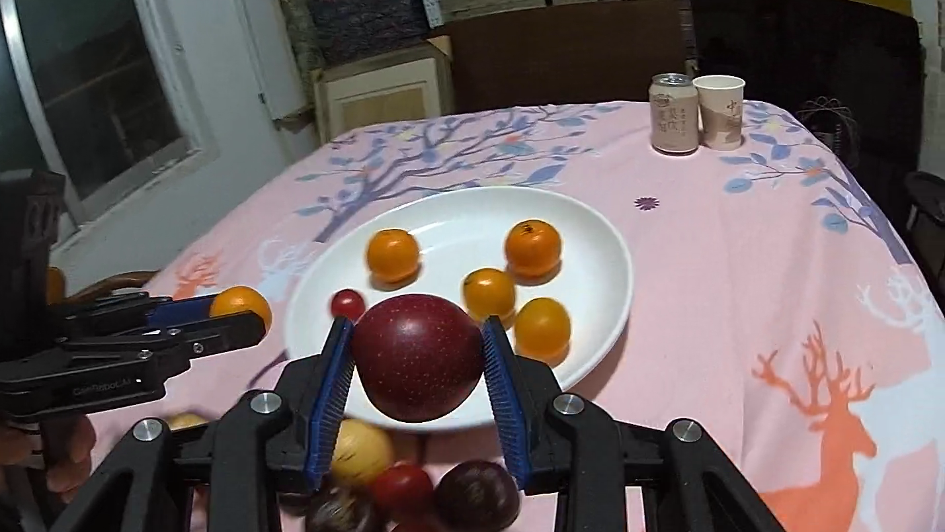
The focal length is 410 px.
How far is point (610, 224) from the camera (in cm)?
28.8
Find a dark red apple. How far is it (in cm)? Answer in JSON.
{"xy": [416, 356], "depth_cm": 10.6}
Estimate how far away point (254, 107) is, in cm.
153.4
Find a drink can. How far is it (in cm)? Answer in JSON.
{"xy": [673, 114], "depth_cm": 40.4}
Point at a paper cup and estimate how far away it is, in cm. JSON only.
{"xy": [719, 112], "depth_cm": 38.1}
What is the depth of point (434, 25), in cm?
142.3
